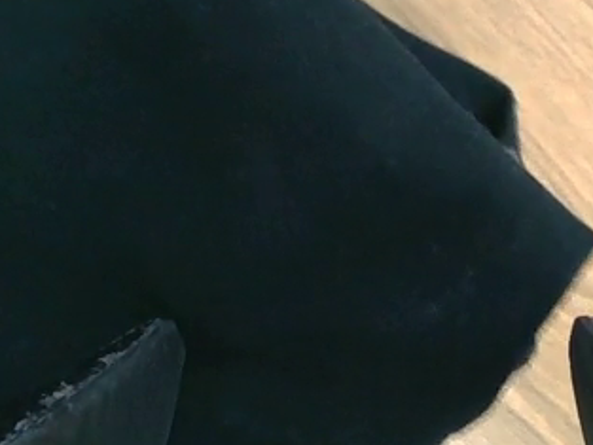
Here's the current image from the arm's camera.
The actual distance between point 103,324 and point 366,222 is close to 67 millimetres.
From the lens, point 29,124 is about 171 millimetres away.
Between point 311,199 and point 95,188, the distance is 49 millimetres.
